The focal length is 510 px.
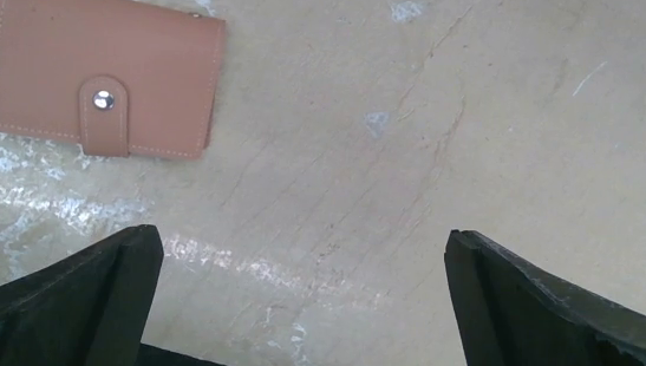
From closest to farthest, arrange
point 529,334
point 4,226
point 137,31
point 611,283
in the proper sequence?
point 529,334, point 137,31, point 4,226, point 611,283

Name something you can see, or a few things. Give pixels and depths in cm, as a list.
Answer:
- closed tan-brown leather-like card holder (104, 67): 24.6 cm

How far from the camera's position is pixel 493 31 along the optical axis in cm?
32.3

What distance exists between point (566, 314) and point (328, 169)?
0.239 m

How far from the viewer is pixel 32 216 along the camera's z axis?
27.9 centimetres

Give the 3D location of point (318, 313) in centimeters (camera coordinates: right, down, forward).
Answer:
(-0.3, 8.5, 34.1)

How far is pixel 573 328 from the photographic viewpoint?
7.7 centimetres

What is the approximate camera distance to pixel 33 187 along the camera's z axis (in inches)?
10.82

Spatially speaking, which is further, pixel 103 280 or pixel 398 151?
pixel 398 151

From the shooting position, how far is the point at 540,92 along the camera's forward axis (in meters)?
0.344

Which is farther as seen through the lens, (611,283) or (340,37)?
(611,283)

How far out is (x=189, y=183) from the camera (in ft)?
0.975

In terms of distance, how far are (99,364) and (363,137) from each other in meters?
0.230

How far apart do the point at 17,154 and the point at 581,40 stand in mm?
358

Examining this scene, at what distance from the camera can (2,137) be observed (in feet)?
0.868

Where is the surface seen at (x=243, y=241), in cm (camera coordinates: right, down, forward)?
(-4.8, 3.5, 31.5)

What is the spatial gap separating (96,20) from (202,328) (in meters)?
0.190

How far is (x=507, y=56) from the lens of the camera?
0.331m
